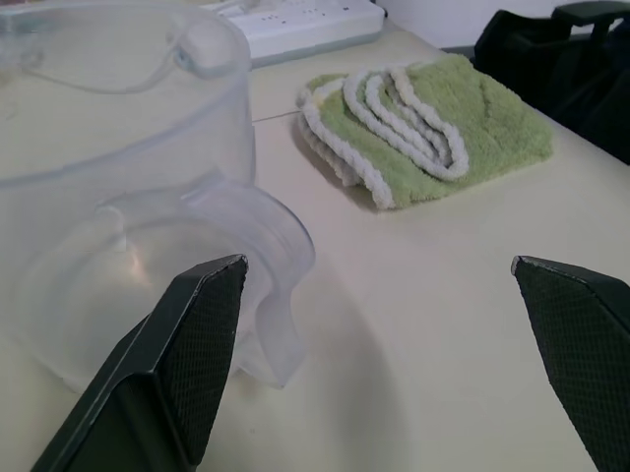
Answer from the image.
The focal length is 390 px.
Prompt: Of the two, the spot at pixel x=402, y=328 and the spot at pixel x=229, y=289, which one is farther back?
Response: the spot at pixel x=402, y=328

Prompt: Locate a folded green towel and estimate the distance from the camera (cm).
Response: x=423, y=129, 24.5 centimetres

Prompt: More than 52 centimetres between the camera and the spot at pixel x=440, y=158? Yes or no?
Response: no

